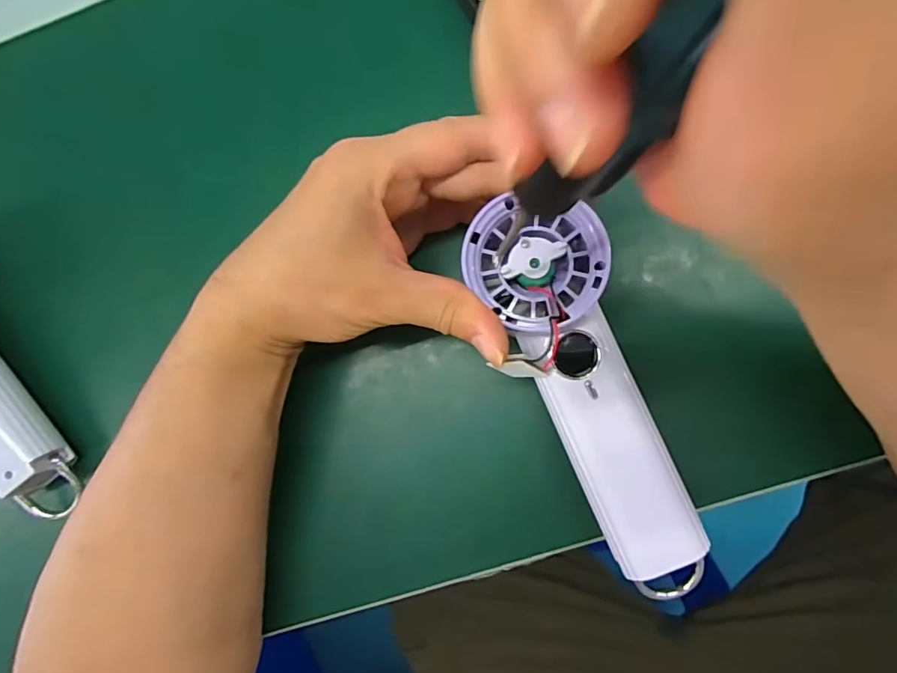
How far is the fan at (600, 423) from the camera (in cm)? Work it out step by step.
Edges: (511, 195), (644, 595)
Actual size ~ 18.7 cm
Size in pixels = sqrt((644 - 511)**2 + (595 - 195)**2) = 422 px
Focal length ~ 510 px
Depth = focal length * actual size / size in pixels = 510 * 18.7 / 422 = 22.6 cm
